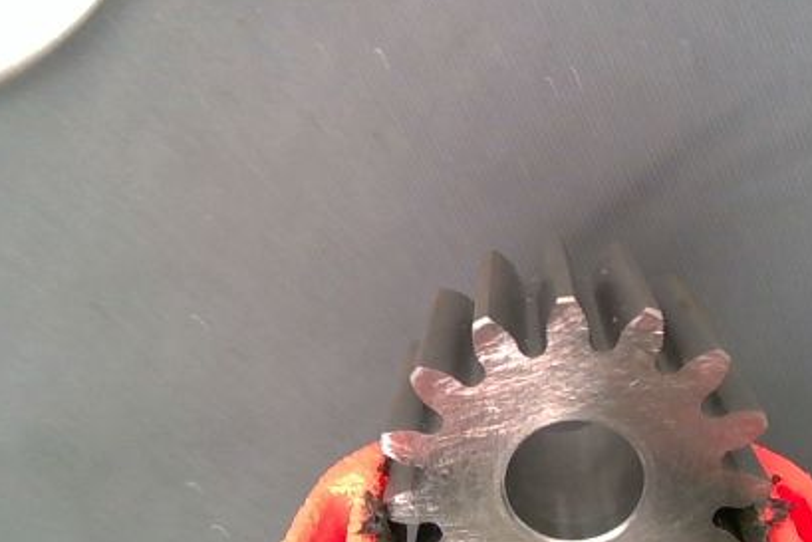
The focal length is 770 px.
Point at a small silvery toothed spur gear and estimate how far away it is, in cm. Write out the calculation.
Location: (558, 509)
Endpoints: (410, 377), (741, 505)
Apparent size = √((741 − 410)² + (505 − 377)²) = 355 px
Physical size ≈ 3.7 cm
Distance = focal length × physical size ÷ apparent size = 770 × 3.7 ÷ 355 = 8.0 cm
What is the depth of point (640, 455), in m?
0.078
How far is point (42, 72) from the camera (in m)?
0.153
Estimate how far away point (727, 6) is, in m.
0.154
